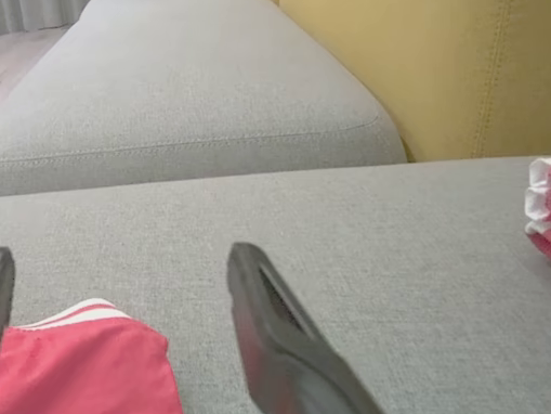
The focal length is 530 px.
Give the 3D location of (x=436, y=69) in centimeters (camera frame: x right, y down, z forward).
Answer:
(16.6, -14.7, 64.9)

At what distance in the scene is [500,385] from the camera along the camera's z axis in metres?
0.245

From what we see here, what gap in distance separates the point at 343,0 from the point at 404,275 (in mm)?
739

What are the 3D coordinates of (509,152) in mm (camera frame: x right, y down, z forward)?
(226, -55, 624)

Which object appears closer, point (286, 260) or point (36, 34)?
point (286, 260)

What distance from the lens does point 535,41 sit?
57.3cm

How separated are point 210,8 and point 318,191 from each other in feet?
3.135

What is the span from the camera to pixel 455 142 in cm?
64.5

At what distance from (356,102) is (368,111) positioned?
1.8 centimetres

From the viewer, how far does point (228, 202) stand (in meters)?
0.386

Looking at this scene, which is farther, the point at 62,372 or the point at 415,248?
the point at 415,248

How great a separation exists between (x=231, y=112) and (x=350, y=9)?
36.6cm

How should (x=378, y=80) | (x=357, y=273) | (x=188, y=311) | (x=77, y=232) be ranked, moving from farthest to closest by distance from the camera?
(x=378, y=80), (x=77, y=232), (x=357, y=273), (x=188, y=311)

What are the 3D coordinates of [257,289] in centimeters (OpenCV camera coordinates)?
(-0.3, 1.4, 9.5)

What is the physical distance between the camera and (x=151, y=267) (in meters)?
0.303

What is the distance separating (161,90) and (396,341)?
0.515 meters

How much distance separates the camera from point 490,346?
0.265 metres

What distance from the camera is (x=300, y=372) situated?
8.1cm

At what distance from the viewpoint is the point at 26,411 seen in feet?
0.588

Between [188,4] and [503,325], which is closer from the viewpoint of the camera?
[503,325]

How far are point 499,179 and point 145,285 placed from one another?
0.268 m

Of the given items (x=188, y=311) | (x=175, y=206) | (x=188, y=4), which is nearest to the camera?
(x=188, y=311)

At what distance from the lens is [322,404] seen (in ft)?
0.249
